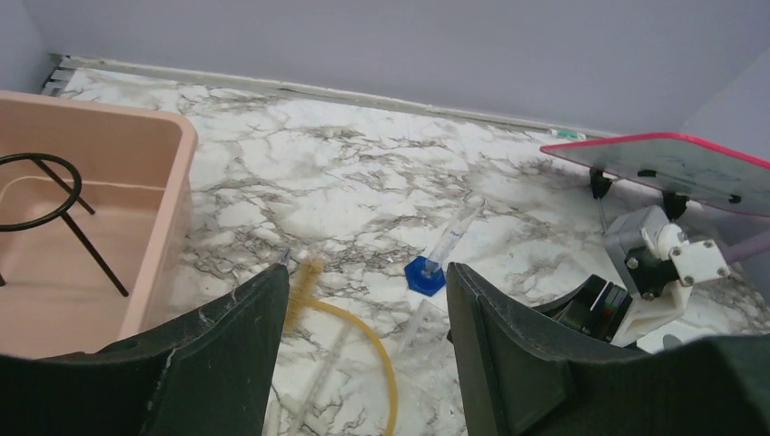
<question>Is a right pan the correct fix for the pink rectangular plastic tub located at (68,313) being off-centre?</question>
<answer>no</answer>
<question>After a quarter turn to the left, which edge would the pink rectangular plastic tub located at (68,313) be closer to, the bottom or top?</question>
<answer>bottom</answer>
